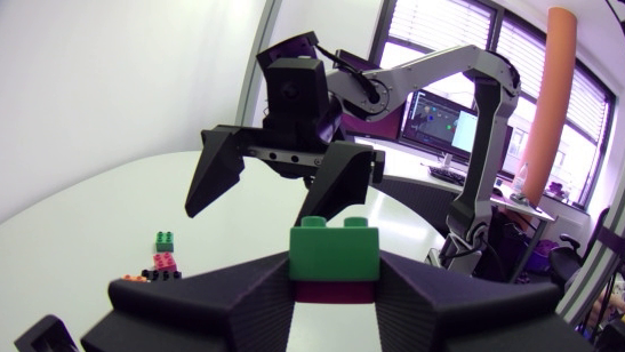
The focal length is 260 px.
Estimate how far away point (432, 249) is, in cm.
52.2
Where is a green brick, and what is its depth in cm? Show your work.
Position in the image: (334, 252)
Edge pixels: (290, 248), (378, 248)
Size in the image = 378 - 290 = 88 px
Real size: about 3.3 cm
Distance = focal length * real size / size in the image = 260 * 3.3 / 88 = 9.8 cm
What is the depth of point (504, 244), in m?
1.480
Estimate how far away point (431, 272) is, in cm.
6.8
